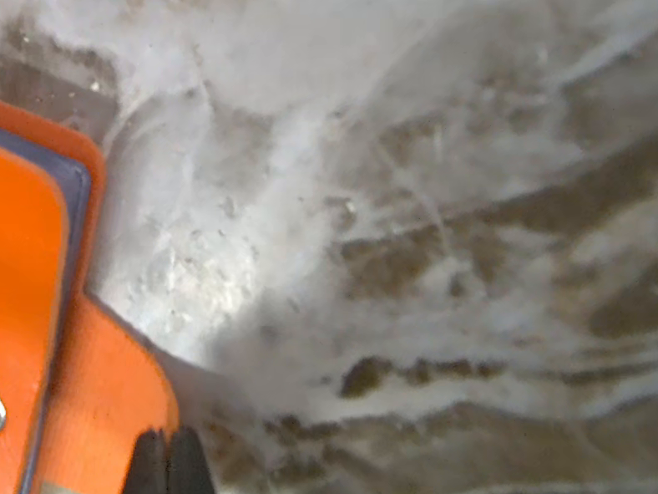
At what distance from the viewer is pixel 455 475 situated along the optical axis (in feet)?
0.347

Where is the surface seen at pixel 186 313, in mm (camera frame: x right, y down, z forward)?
(-27, 12, 105)

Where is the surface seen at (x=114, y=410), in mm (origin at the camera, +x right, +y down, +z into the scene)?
(-42, 30, 110)

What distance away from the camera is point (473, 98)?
8.8 cm

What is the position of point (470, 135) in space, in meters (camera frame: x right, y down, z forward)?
(0.020, -0.016, 0.090)

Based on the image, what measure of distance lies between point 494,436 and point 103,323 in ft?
0.222

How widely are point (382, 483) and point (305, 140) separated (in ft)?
0.183

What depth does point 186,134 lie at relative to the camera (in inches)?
3.74

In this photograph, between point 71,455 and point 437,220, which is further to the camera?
point 71,455

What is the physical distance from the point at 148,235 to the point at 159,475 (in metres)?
0.038

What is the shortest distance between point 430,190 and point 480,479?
0.044 meters

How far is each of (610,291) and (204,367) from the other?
64 millimetres

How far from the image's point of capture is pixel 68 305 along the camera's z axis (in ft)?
0.344

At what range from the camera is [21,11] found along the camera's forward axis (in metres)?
0.092

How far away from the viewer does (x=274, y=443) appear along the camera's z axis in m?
0.110

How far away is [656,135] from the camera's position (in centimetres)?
8.7

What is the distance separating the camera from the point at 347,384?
10.4cm

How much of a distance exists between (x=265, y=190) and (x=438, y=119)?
2.9cm

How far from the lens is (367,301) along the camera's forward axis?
99mm
